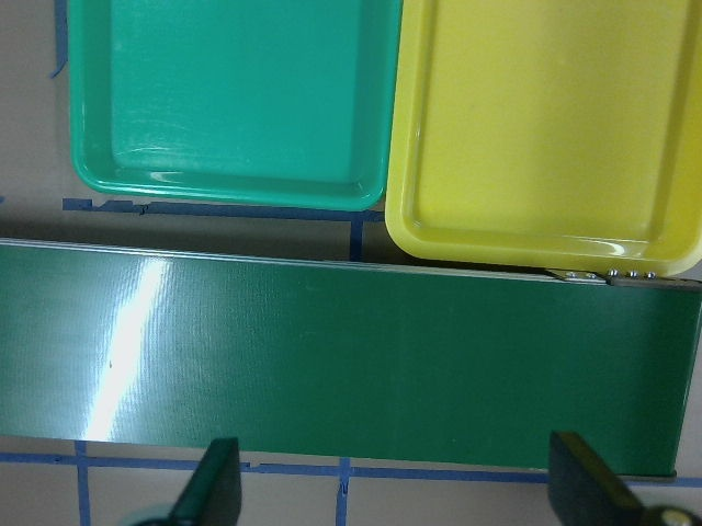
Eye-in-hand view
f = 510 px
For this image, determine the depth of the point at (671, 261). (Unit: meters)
about 0.409 meters

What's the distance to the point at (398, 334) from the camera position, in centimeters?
about 37.5 centimeters

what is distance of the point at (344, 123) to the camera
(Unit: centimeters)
about 41.5 centimeters

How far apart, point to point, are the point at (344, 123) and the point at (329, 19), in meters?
about 0.080 meters

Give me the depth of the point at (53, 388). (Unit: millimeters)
about 382 millimeters

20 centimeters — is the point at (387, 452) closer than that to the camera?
nope

